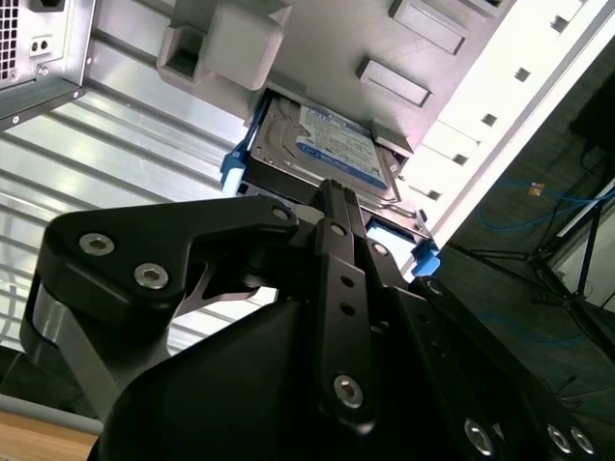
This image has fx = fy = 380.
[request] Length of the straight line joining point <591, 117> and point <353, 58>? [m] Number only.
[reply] 1.17
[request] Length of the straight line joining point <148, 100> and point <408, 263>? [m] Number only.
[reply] 0.25
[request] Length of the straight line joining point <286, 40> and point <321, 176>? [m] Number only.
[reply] 0.15
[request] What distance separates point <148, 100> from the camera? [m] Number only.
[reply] 0.32
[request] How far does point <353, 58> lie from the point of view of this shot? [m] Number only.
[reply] 0.29
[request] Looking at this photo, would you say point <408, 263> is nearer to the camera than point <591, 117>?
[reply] Yes.
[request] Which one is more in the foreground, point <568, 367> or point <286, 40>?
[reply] point <286, 40>
